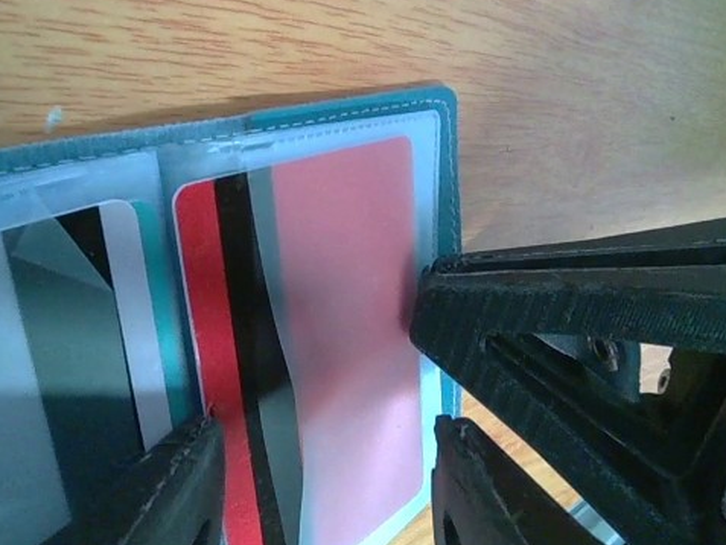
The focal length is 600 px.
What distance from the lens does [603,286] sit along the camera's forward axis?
0.345 ft

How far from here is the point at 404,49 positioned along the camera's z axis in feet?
0.40

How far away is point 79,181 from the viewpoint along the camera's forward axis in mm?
78

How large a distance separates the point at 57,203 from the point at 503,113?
113mm

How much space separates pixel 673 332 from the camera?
100 millimetres

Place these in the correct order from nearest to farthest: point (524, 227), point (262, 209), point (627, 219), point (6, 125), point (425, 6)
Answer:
point (6, 125) → point (262, 209) → point (425, 6) → point (524, 227) → point (627, 219)

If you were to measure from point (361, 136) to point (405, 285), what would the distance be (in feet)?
0.12

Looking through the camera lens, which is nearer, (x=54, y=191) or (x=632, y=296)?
(x=54, y=191)

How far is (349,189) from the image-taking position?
115mm

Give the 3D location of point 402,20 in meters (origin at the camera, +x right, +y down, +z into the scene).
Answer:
(0.008, -0.051, 0.119)

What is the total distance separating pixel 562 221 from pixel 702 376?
2.92 inches

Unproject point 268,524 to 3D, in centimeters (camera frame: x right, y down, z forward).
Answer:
(-1.9, 5.0, 12.0)

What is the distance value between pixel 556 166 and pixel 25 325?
0.493 feet

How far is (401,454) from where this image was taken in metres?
0.15

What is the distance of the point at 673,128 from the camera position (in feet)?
0.80

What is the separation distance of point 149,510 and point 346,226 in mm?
65

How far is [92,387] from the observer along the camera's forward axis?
8.6 cm

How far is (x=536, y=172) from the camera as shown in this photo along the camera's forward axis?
17.2cm

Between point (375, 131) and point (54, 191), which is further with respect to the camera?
point (375, 131)

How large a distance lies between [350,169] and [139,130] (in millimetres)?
43

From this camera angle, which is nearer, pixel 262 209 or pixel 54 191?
pixel 54 191

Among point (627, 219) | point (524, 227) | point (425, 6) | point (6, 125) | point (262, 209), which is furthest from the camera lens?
point (627, 219)

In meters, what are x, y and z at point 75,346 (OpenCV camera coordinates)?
(-0.041, 0.011, 0.083)
